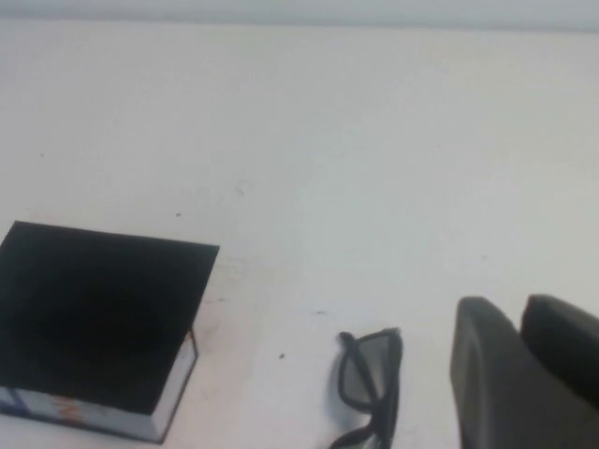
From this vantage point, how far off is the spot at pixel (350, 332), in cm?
About 40 centimeters
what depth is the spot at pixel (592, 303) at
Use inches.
About 16 inches
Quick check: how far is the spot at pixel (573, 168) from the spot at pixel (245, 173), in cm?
About 30 centimeters
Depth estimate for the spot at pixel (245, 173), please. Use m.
About 0.53 meters
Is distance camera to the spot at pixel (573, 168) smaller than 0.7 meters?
Yes
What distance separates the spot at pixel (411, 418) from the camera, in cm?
About 36 centimeters
